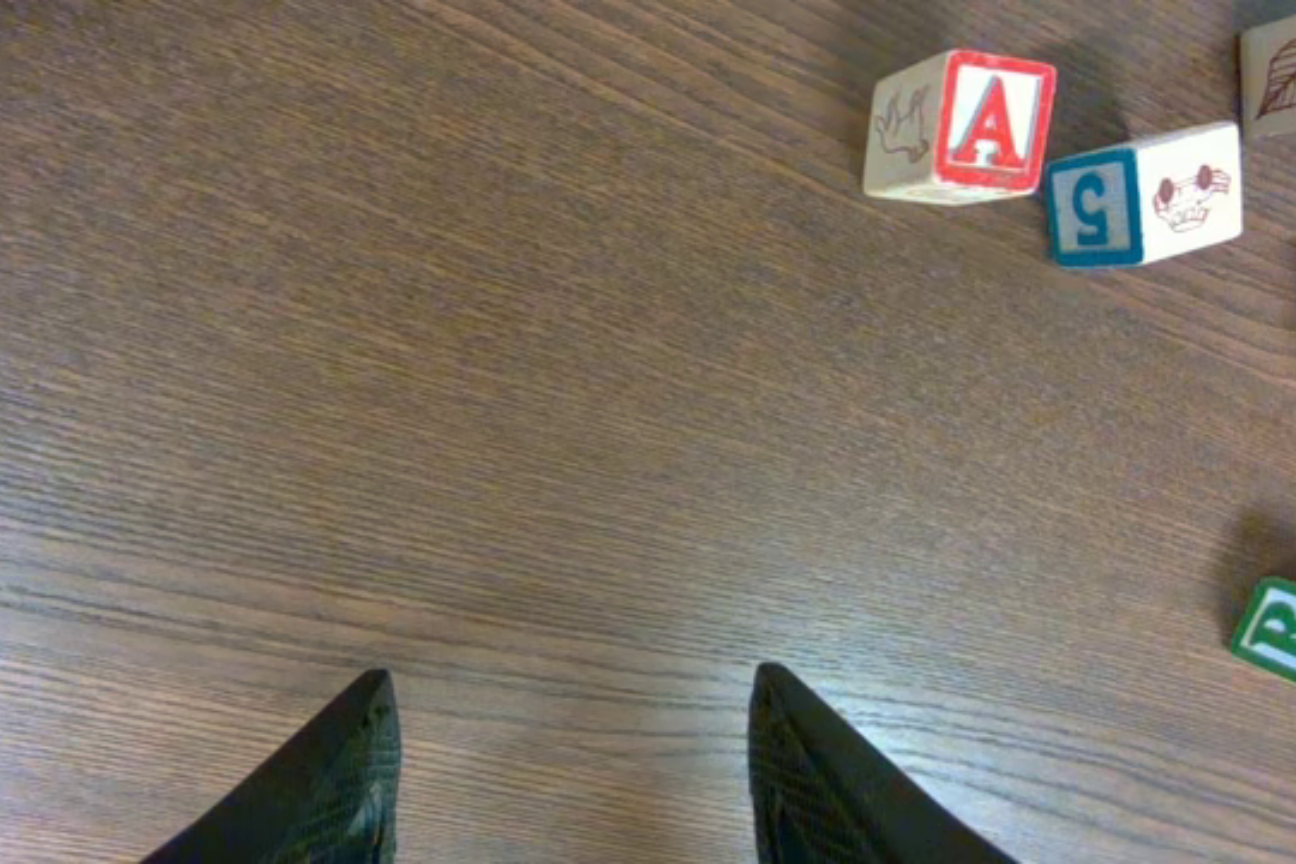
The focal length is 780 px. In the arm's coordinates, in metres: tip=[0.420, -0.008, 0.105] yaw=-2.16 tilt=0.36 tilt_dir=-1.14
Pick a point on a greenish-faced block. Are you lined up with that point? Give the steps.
Greenish-faced block: pixel (1290, 637)
Going straight down, the gripper lands at: (491, 498)
Gap right in the picture ≈ 0.259 m
Gap up in the picture ≈ -0.054 m
Picture right, in the arm's axes = (cos(yaw), sin(yaw)) = (cos(-2.16), sin(-2.16)) = (-0.556, -0.831)
Picture up, in the arm's axes = (-sin(yaw), cos(yaw)) = (0.831, -0.556)
Move = gap right × picture right + gap up × picture up = 0.259 × (-0.556, -0.831) + (-0.054) × (0.831, -0.556) = (-0.189, -0.185) m
Target = tip + move = (0.420, -0.008) + (-0.189, -0.185) = (0.231, -0.193) m
Distance to move = √((-0.189)² + (-0.185)²) = 0.264 m
Lined up (within 0.02 m)? 0.264 ≥ 0.02, so no
